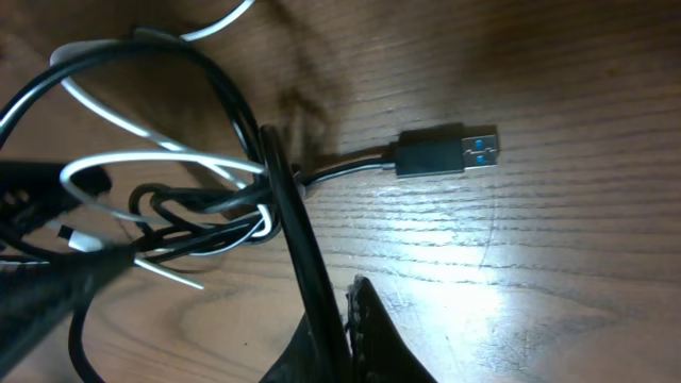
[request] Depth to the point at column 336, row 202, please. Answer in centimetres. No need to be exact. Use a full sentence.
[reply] Along the camera's viewing axis, the point at column 336, row 202 is 17 centimetres out.
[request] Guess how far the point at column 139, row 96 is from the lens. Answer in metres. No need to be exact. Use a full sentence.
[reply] Relative to the camera, the point at column 139, row 96 sits at a depth of 0.19 metres.
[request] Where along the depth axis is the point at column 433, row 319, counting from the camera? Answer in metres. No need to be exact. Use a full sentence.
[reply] The point at column 433, row 319 has a depth from the camera of 0.18 metres.
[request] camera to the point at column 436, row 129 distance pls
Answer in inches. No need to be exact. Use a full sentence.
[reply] Along the camera's viewing axis, the point at column 436, row 129 is 6 inches out.
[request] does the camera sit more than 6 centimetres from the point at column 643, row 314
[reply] yes
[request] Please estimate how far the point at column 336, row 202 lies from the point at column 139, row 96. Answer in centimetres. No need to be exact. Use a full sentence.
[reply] The point at column 139, row 96 lies at a distance from the point at column 336, row 202 of about 13 centimetres.
